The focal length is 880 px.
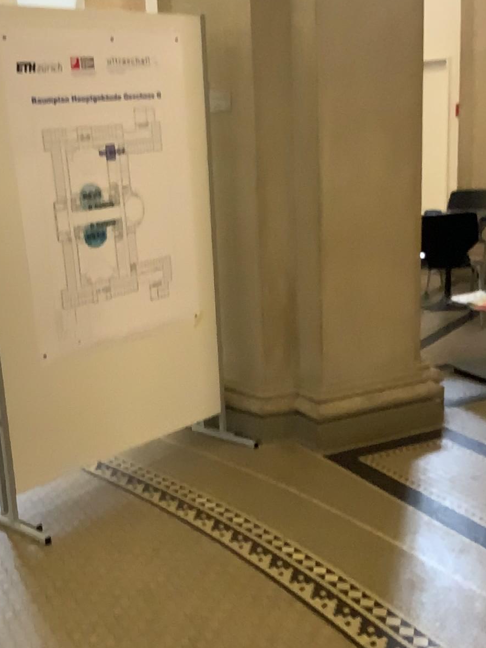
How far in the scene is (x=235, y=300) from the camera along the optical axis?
4.21m

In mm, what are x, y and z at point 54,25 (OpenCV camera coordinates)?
(-697, -1103, 3281)

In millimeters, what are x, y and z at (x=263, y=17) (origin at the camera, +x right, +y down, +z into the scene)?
(90, -1331, 3898)

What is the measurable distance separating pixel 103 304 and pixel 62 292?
24 cm

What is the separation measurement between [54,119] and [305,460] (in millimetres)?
1831

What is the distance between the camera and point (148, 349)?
3.88 m

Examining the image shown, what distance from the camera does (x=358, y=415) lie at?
4192 millimetres

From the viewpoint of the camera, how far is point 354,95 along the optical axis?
12.9 ft

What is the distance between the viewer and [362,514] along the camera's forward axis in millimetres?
3423

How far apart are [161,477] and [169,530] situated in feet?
1.70

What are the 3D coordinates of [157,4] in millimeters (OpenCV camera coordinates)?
(-432, -1601, 4484)

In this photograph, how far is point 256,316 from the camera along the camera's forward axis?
13.7 ft

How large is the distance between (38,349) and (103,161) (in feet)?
2.66

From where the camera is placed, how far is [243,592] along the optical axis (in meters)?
2.86

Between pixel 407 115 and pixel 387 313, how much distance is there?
2.99 ft

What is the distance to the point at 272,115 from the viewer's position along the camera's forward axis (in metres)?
3.97

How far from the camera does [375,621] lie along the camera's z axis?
2651 mm
